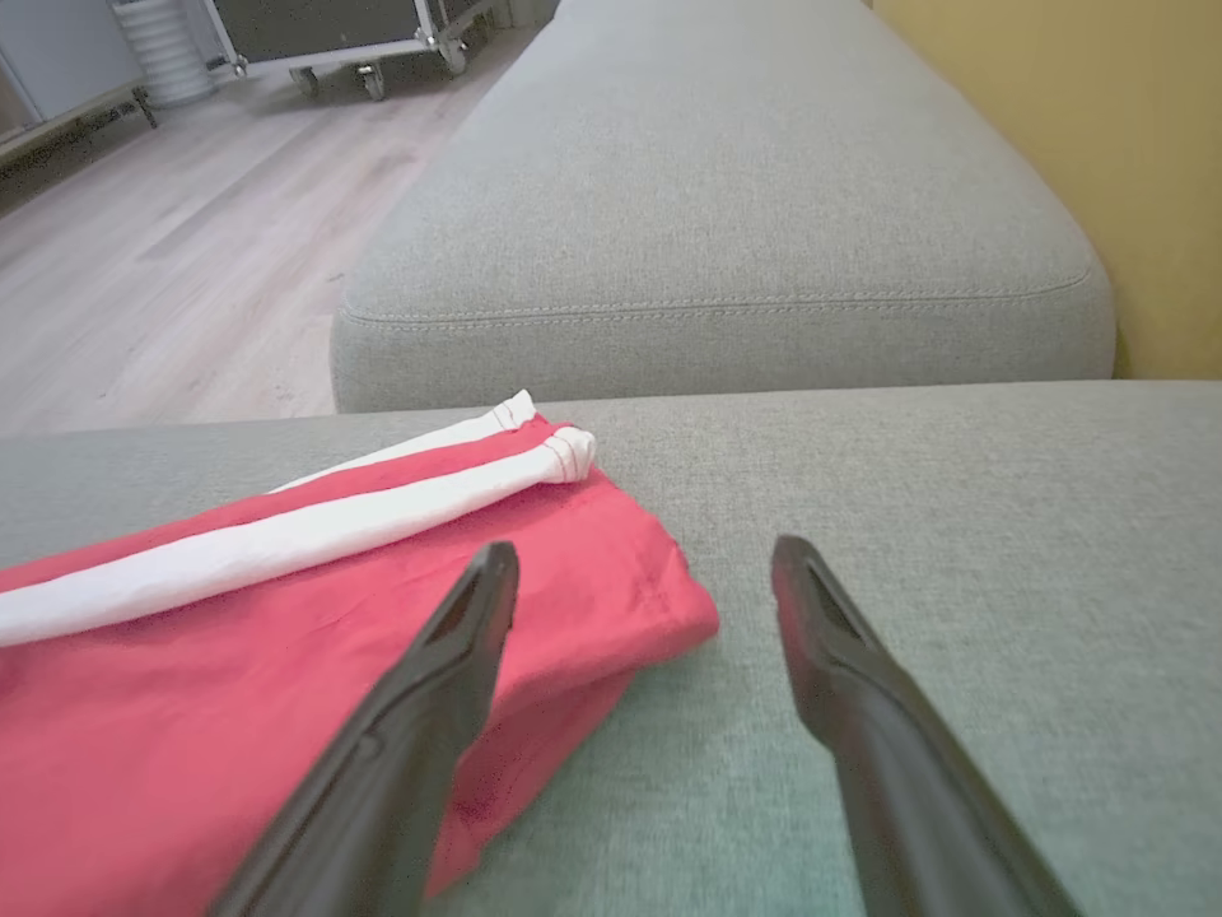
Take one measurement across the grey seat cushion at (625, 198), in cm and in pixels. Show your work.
Actual size ≈ 49.7 cm
Opposite edges: (394, 209), (1038, 179)
Size in the image = √((1038 - 394)² + (209 - 179)²) = 645 px
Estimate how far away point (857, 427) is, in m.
0.25
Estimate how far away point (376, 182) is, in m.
1.57
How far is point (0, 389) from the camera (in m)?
1.08
